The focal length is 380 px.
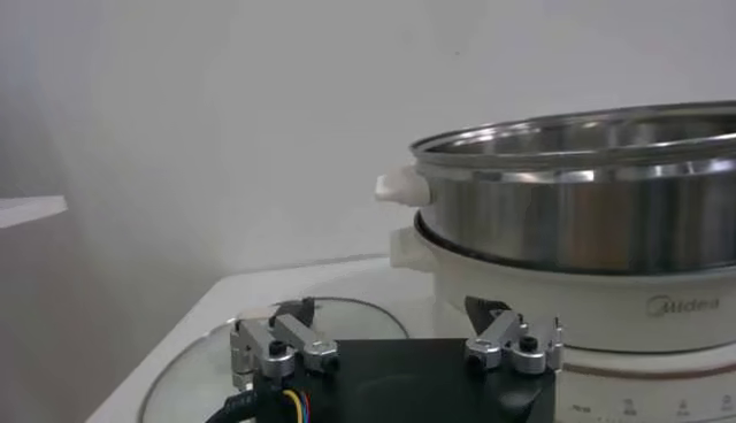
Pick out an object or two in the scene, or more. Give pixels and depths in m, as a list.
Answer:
- steamer (587, 218): 0.212 m

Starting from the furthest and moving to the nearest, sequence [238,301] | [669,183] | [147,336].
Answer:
[147,336]
[238,301]
[669,183]

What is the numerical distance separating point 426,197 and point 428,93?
14.38 inches

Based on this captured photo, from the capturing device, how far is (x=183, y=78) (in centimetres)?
62.4

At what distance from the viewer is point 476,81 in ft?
1.99

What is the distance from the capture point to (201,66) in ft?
2.02

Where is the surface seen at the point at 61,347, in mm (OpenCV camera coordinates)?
(-651, 278, 785)

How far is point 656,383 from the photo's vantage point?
0.754 feet

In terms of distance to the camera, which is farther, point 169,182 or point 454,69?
point 169,182

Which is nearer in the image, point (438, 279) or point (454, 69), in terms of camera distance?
point (438, 279)

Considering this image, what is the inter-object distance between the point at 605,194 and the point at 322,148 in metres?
0.50

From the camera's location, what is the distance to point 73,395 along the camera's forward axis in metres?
0.82

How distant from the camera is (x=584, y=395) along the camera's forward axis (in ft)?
0.80

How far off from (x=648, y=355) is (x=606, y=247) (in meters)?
0.08

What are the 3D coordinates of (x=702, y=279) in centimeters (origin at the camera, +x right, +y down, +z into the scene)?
(17.8, 3.5, 20.1)

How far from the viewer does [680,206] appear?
0.20 meters

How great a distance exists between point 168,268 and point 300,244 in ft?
0.87

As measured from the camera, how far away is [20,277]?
2.438 feet
